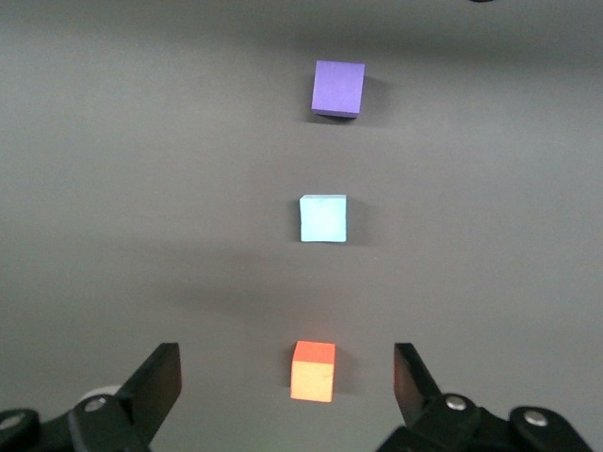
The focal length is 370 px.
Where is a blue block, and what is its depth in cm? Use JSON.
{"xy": [323, 217], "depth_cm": 49.4}
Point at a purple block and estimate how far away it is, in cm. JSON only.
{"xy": [338, 88], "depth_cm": 46.6}
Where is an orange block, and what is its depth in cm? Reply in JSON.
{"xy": [313, 370], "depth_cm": 53.7}
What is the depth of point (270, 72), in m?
0.524
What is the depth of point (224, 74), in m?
0.531
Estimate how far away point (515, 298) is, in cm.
54.5
